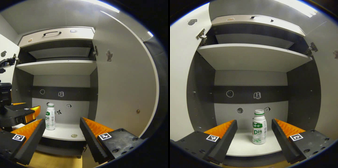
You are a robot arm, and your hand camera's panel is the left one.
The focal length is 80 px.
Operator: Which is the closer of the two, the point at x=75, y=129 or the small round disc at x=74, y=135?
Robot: The small round disc at x=74, y=135.
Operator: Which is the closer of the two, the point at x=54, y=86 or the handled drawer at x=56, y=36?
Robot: The handled drawer at x=56, y=36.
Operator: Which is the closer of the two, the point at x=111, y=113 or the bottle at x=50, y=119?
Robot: The point at x=111, y=113.
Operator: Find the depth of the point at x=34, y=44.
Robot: About 32 cm.
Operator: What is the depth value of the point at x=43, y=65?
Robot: About 36 cm.
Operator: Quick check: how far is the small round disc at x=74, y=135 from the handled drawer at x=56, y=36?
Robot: About 67 cm.
